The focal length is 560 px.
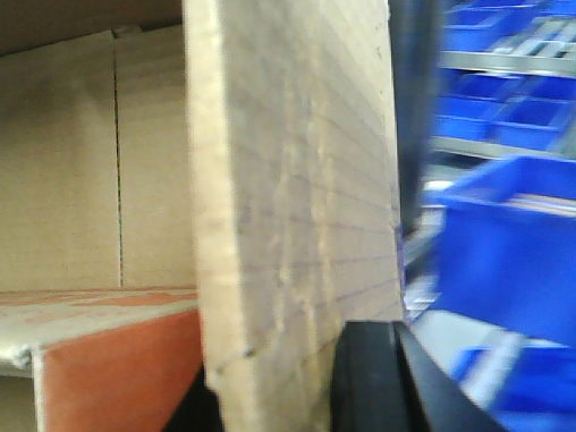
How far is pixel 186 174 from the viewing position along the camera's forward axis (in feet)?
1.051

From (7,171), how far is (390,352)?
0.333 meters

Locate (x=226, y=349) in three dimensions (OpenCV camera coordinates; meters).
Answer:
(-0.008, 0.017, 0.071)

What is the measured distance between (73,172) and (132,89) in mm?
65

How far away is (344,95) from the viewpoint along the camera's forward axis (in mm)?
143

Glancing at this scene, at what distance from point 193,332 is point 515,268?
0.639 metres

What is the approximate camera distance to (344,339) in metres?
0.106

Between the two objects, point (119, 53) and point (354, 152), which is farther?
point (119, 53)

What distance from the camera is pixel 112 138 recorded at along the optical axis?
33.9cm

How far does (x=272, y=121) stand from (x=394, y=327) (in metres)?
0.049

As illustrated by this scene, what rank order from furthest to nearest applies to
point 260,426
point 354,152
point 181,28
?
point 181,28, point 354,152, point 260,426

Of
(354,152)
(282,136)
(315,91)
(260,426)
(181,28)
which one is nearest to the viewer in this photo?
(260,426)

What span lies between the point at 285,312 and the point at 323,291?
0.075 ft

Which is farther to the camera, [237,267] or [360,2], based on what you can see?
[360,2]

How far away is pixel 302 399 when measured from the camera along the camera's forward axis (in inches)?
3.28

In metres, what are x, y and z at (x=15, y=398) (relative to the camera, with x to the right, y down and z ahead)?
(-0.150, 0.100, 0.317)

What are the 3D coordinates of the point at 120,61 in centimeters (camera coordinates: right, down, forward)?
(-9.8, -9.1, 33.3)

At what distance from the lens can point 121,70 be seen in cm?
33.3

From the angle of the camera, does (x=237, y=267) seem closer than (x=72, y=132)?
Yes

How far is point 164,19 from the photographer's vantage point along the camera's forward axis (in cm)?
31.0

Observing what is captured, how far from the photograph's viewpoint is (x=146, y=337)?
14.2 centimetres

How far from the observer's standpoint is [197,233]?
7.3cm

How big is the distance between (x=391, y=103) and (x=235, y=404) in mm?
189
